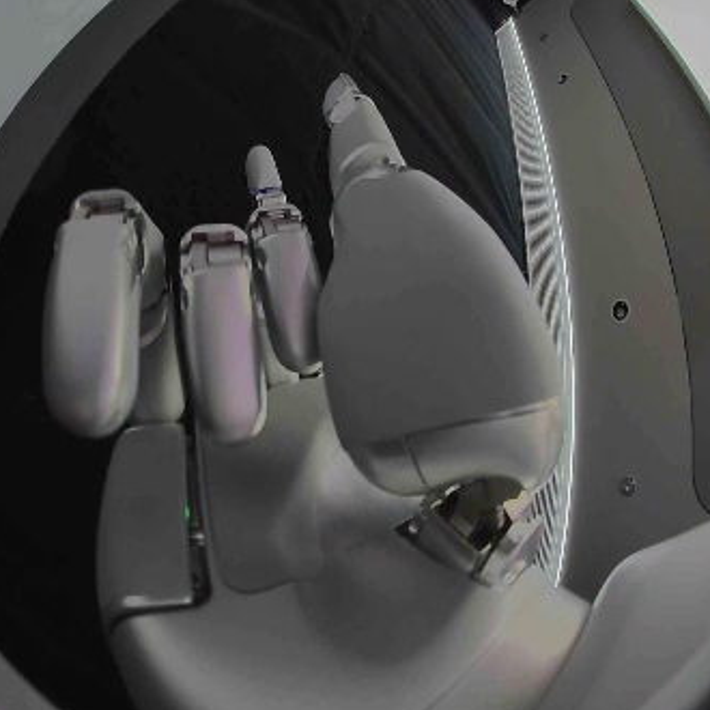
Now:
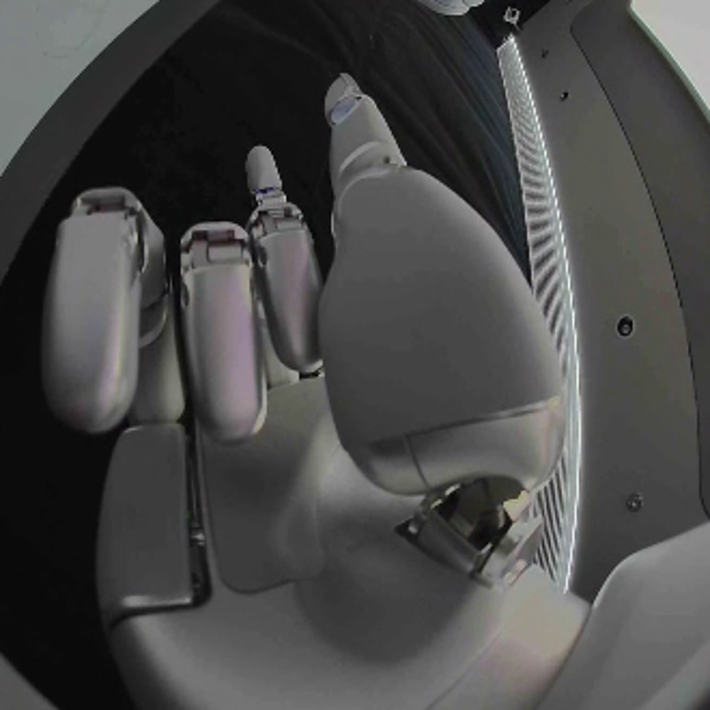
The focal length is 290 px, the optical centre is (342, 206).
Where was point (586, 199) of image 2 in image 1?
[583, 183]
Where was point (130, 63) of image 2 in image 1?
[120, 35]
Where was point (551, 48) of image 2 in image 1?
[551, 31]
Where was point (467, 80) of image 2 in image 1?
[465, 63]
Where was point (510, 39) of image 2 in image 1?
[509, 22]
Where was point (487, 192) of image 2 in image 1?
[484, 175]
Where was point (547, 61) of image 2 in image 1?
[546, 44]
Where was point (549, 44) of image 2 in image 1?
[548, 27]
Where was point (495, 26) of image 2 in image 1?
[495, 9]
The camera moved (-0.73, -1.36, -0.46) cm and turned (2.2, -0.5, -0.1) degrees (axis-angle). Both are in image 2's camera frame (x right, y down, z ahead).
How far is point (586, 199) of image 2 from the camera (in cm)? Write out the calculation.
Match in image 1: (583, 183)
Lens distortion: too large to triangulate
Depth ≈ 114.7 cm
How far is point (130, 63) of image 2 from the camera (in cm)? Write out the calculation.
Match in image 1: (120, 35)
Lens distortion: too large to triangulate
Depth ≈ 23.8 cm
